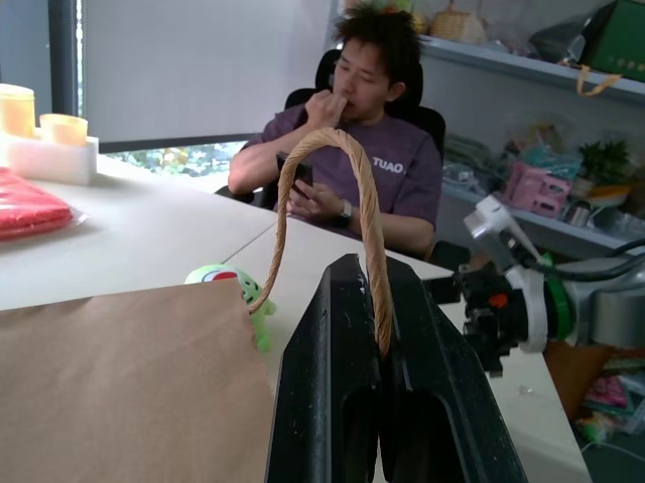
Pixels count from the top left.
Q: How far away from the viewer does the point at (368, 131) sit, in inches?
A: 40.4 inches
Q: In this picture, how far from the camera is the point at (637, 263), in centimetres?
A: 26.4 centimetres
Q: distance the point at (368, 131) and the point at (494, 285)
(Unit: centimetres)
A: 80.3 centimetres
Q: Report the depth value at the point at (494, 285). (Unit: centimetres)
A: 29.0 centimetres
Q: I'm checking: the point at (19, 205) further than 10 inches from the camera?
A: yes
